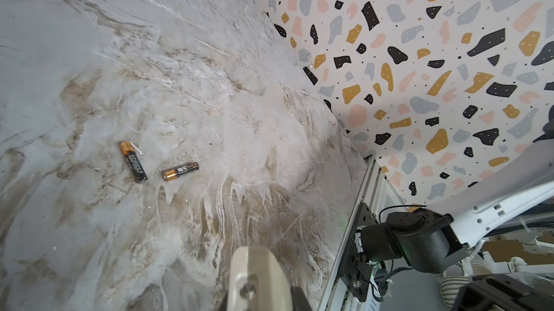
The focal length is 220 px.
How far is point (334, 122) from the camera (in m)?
0.588
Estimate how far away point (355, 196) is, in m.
0.511
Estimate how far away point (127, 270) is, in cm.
20.1
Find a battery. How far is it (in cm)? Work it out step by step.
Pixel: (126, 146)
Endpoints: (125, 141), (142, 181)
Size in the image = √((142 − 125)² + (181 − 141)²) = 43 px
True size ≈ 4.3 cm
Depth = focal length × true size / size in the image = 220 × 4.3 / 43 = 22.0 cm
